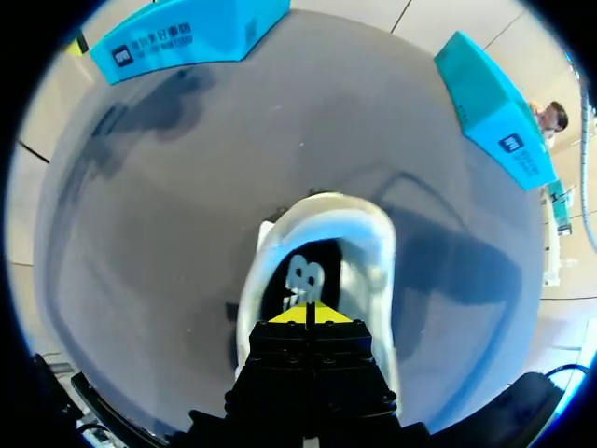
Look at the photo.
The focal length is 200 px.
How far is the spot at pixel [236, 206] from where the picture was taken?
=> Roughly 179 mm.
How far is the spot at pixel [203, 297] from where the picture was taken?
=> Roughly 162 mm.
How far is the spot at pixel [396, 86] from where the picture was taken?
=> Roughly 244 mm.
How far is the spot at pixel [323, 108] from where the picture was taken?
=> Roughly 210 mm.
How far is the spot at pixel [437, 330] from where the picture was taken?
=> Roughly 200 mm.
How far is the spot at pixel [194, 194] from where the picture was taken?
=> Roughly 173 mm.
